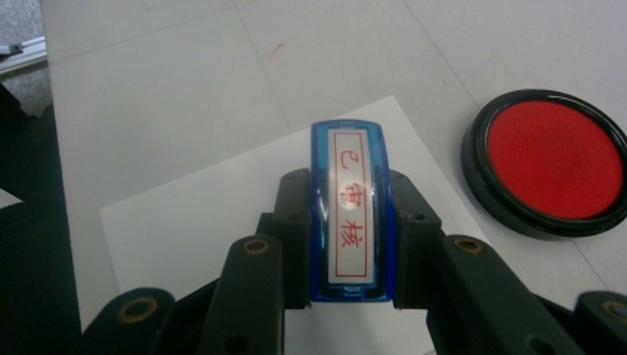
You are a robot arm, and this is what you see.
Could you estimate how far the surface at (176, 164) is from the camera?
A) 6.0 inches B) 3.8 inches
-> A
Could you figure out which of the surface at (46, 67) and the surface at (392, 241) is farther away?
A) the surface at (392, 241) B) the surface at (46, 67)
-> B
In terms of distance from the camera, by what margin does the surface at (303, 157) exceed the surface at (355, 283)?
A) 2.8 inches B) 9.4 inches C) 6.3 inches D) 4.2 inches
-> A
